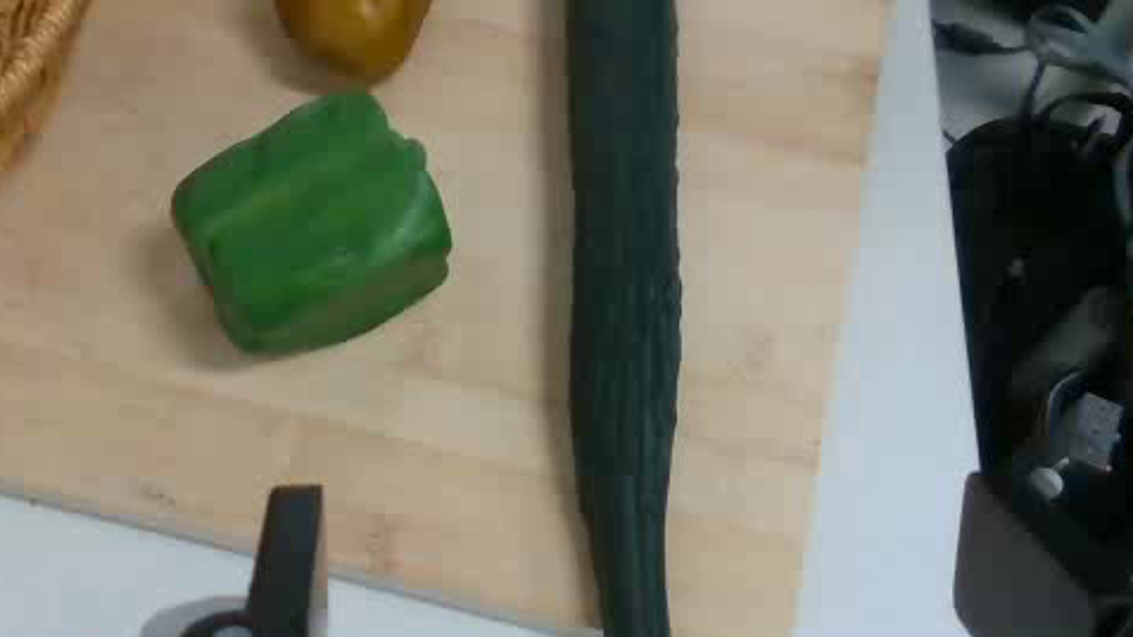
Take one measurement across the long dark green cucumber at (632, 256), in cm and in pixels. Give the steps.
Actual span ≈ 3.3 cm
Edge pixels: (576, 258), (678, 256)
Apparent span = √((678 - 576)² + (258 - 256)²) = 102 px
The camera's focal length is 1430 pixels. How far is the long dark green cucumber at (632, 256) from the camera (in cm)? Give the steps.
Depth = focal length · actual span / apparent span = 1430 · 3.3 / 102 = 46.3 cm
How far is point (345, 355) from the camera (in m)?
0.466
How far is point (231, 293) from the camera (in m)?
0.432
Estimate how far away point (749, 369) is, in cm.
47.1
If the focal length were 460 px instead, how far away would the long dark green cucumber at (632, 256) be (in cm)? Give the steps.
Depth = focal length · actual span / apparent span = 460 · 3.3 / 102 = 14.9 cm
